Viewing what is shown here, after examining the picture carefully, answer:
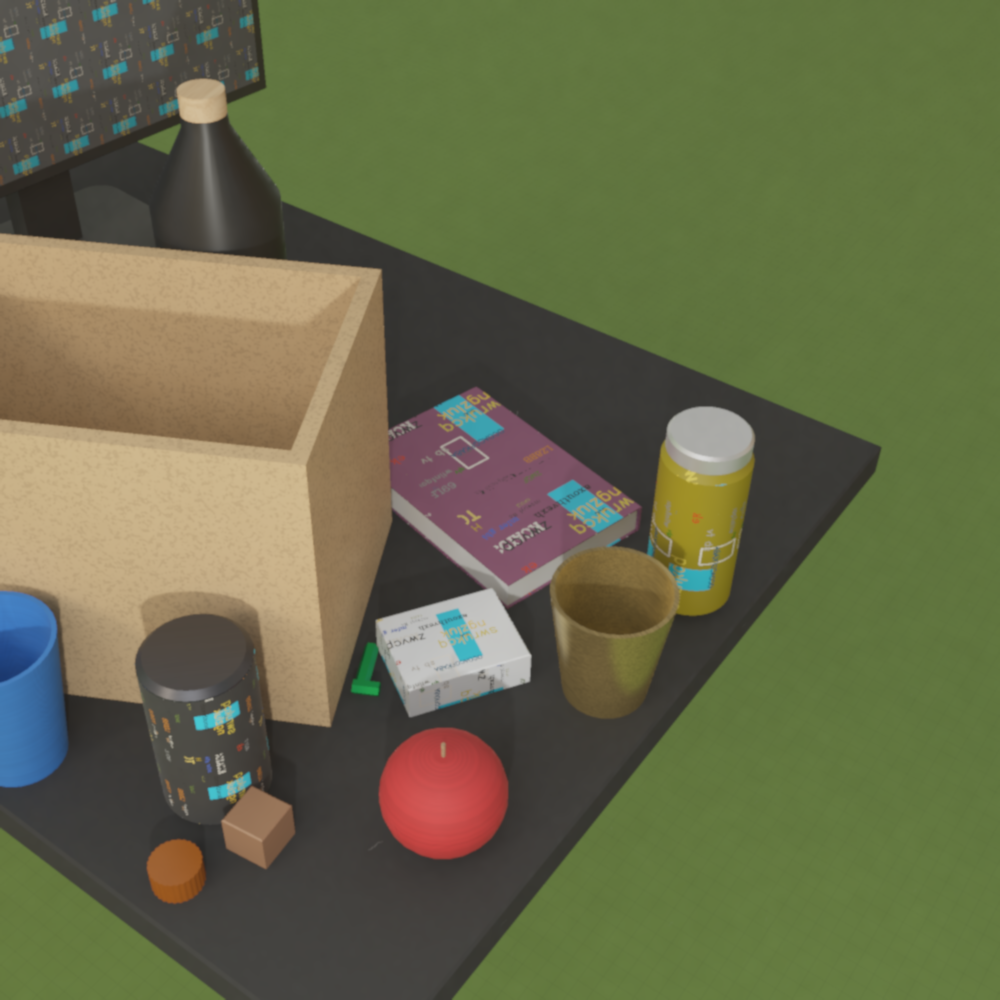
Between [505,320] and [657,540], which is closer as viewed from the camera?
[657,540]

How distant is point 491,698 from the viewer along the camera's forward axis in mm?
902

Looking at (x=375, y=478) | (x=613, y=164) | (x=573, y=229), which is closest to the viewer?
(x=375, y=478)

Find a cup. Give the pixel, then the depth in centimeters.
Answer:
(614, 608), 90.7 centimeters

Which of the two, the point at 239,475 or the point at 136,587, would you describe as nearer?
the point at 239,475

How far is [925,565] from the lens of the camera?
2073mm

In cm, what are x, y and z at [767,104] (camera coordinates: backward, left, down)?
(-325.2, -63.6, -94.1)

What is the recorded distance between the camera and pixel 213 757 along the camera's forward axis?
77.7 cm

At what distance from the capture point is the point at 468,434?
42.24 inches

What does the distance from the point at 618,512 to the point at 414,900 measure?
1.118 ft

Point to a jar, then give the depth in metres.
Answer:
(702,504), 0.887 metres

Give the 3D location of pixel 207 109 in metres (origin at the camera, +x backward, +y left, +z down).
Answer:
(-0.866, 0.185, -0.247)

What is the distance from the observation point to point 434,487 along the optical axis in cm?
102.4

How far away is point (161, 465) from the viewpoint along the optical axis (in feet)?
2.465

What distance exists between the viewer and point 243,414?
0.968m

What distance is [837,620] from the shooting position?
1982 mm

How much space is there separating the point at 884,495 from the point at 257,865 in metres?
1.599

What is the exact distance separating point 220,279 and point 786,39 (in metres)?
2.993

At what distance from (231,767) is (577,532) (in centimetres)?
32.0
